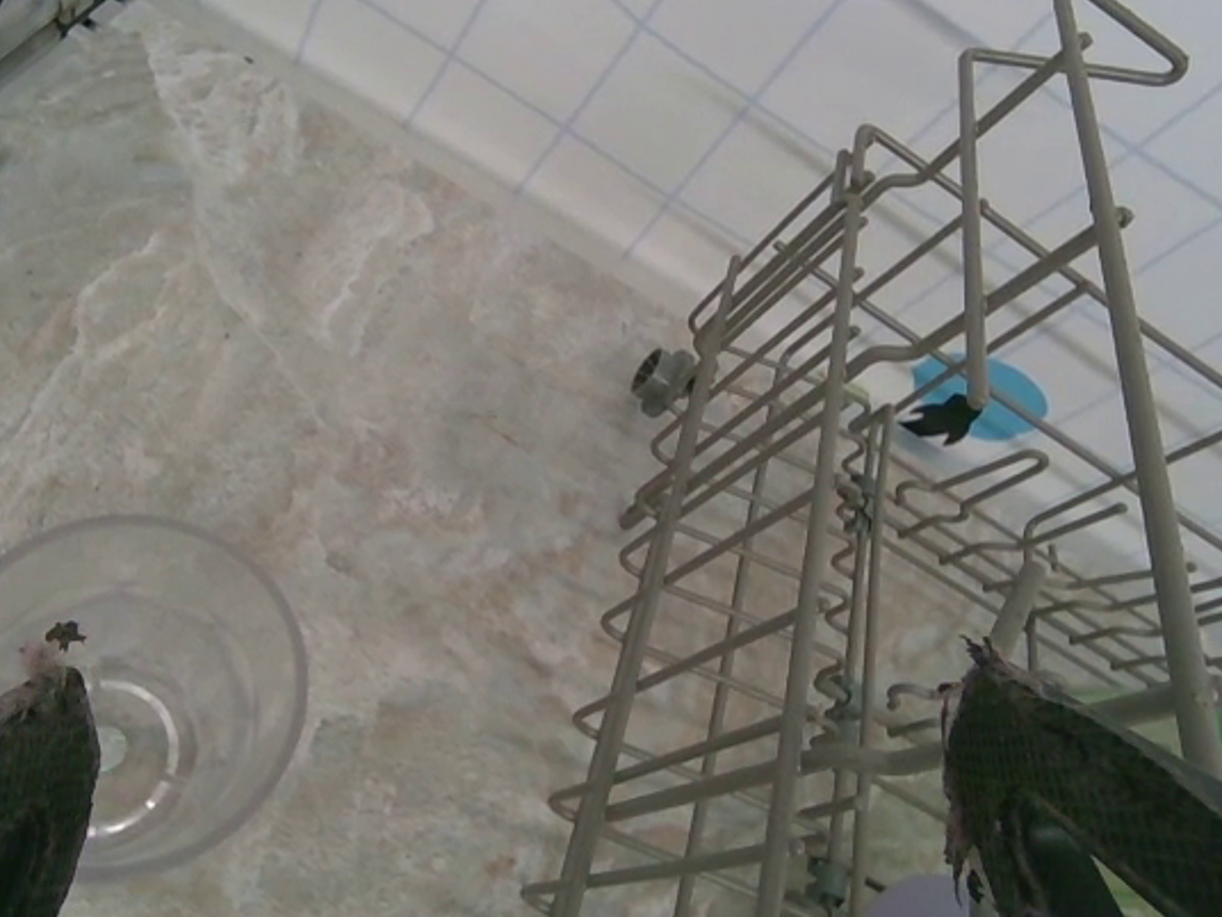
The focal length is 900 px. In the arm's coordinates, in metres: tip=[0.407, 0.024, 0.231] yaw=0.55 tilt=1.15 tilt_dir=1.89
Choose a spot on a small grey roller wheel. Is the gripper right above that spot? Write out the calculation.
Small grey roller wheel: pixel (664, 377)
Going straight down, the gripper lands at: (181, 912)
Offset right in the picture ≈ 0.171 m
Offset up in the picture ≈ 0.225 m
Picture right, in the arm's axes = (cos(yaw), sin(yaw)) = (cos(0.55), sin(0.55)) = (0.853, 0.523)
Picture up, in the arm's axes = (-sin(yaw), cos(yaw)) = (-0.523, 0.853)
Move = offset right × picture right + offset up × picture up = 0.171 × (0.853, 0.523) + 0.225 × (-0.523, 0.853) = (0.028, 0.281) m
New position = tip + move = (0.407, 0.024) + (0.028, 0.281) = (0.435, 0.305) m
Length of the move = √(0.028² + 0.281²) = 0.282 m
Lined up (within 0.02 m)? 0.282 ≥ 0.02, so no
